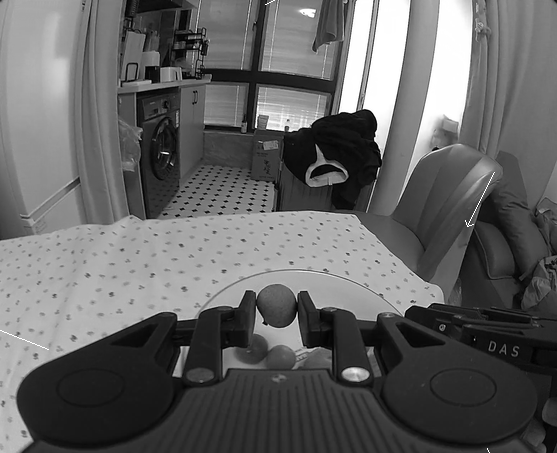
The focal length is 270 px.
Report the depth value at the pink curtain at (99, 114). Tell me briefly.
Close to 819 millimeters.

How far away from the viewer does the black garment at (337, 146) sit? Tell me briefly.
About 1038 millimeters.

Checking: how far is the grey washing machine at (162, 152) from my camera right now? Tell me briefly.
1612 millimeters.

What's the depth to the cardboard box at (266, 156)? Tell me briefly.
Approximately 2323 millimeters.

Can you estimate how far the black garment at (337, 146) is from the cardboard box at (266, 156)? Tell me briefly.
approx 1364 millimeters

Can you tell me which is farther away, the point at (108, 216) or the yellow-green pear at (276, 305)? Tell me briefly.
Probably the point at (108, 216).

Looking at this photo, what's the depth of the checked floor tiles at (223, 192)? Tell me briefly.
2147 millimeters, roughly.

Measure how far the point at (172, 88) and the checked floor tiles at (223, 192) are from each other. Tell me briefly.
~945 millimeters

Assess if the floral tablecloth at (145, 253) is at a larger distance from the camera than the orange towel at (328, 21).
no

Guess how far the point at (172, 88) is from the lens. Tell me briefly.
Depth: 1533 millimeters.

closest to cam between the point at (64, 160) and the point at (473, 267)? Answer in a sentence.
The point at (64, 160) is nearer the lens.

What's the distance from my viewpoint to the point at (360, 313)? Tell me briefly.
250 millimeters, roughly.

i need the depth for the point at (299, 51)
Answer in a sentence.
I'd estimate 2147 millimeters.

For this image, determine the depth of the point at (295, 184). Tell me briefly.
Estimated at 1150 millimeters.

